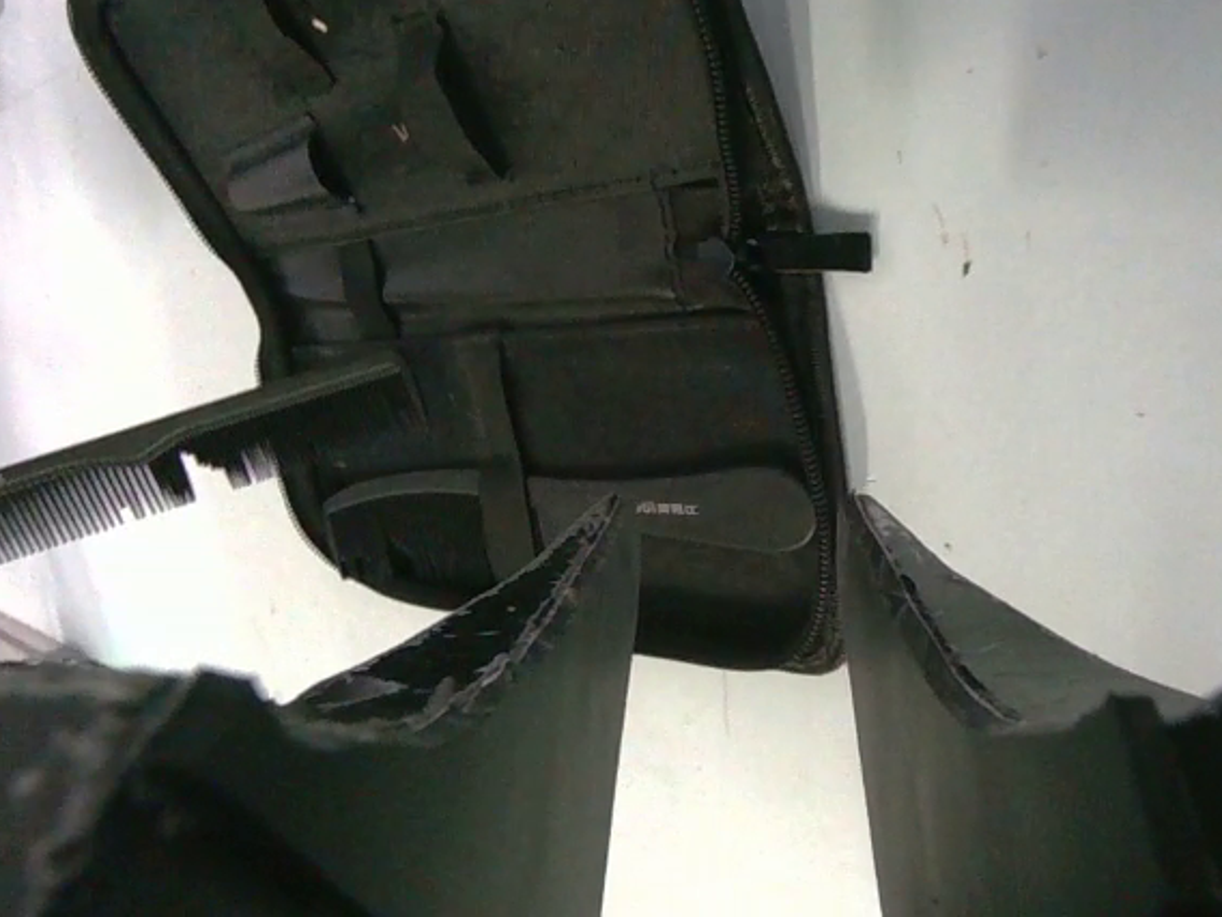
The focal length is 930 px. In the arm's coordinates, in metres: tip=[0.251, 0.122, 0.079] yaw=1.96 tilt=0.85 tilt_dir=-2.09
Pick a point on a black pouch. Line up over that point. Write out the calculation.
Black pouch: pixel (433, 76)
Where the gripper would land: (917, 420)
Gap right in the picture: about -0.112 m
Gap up in the picture: about 0.075 m
Picture right, in the arm's axes = (cos(yaw), sin(yaw)) = (cos(1.96), sin(1.96)) = (-0.379, 0.925)
Picture up, in the arm's axes = (-sin(yaw), cos(yaw)) = (-0.925, -0.379)
Move = gap right * picture right + gap up * picture up = -0.112 * (-0.379, 0.925) + 0.075 * (-0.925, -0.379) = (-0.027, -0.132) m
Target = tip + move = (0.251, 0.122) + (-0.027, -0.132) = (0.224, -0.010) m
Length of the move = sqrt((-0.027)^2 + (-0.132)^2) = 0.135 m
Lined up before the move (within 0.02 m)? 0.135 >= 0.02, so no
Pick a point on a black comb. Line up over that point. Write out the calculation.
Black comb: pixel (59, 498)
Where the gripper would land: (917, 420)
Gap right in the picture: about -0.246 m
Gap up in the picture: about -0.046 m
Picture right, in the arm's axes = (cos(yaw), sin(yaw)) = (cos(1.96), sin(1.96)) = (-0.379, 0.925)
Picture up, in the arm's axes = (-sin(yaw), cos(yaw)) = (-0.925, -0.379)
Move = gap right * picture right + gap up * picture up = -0.246 * (-0.379, 0.925) + (-0.046) * (-0.925, -0.379) = (0.136, -0.210) m
Target = tip + move = (0.251, 0.122) + (0.136, -0.210) = (0.387, -0.088) m
Length of the move = sqrt(0.136^2 + (-0.210)^2) = 0.250 m
Lined up before the move (within 0.02 m)? 0.250 >= 0.02, so no
